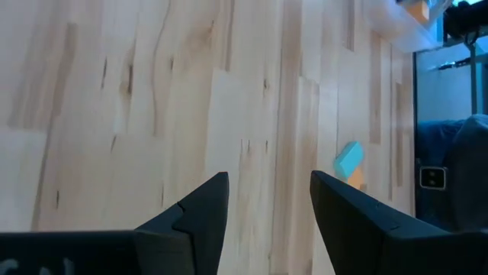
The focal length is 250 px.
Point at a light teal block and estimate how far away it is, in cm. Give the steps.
Pixel: (348, 160)
Edges: (340, 153), (357, 166)
Apparent span = √((357 − 340)² + (166 − 153)²) = 21 px
True span ≈ 3.4 cm
Depth = focal length × true span / apparent span = 250 × 3.4 / 21 = 40.5 cm
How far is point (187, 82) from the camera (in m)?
0.255
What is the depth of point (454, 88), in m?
2.595
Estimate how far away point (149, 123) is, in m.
0.230
